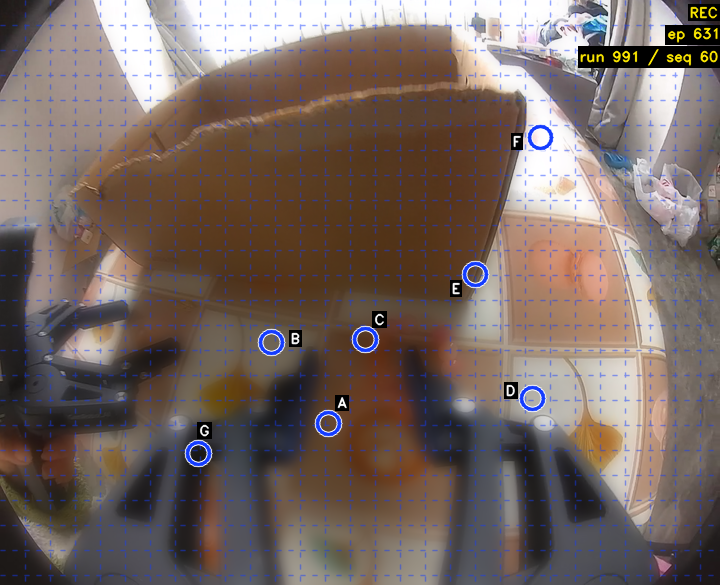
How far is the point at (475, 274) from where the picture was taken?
The range from the camera to the point at (475, 274) is 12.1 centimetres.
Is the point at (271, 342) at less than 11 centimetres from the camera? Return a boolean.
False
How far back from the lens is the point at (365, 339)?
Relative to the camera, the point at (365, 339) sits at a depth of 14.3 centimetres.
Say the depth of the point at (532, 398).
As far as I can tell, the point at (532, 398) is 11.0 centimetres from the camera.
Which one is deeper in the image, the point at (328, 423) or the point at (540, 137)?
Of the point at (540, 137) and the point at (328, 423), the one farther from the camera is the point at (540, 137).
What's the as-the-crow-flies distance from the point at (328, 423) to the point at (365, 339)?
The point at (328, 423) and the point at (365, 339) sit about 4.8 centimetres from each other.
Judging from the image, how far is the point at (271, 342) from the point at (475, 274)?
Between the point at (271, 342) and the point at (475, 274), the distance is 11.6 centimetres.
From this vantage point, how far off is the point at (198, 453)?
As far as I can tell, the point at (198, 453) is 6.3 centimetres from the camera.
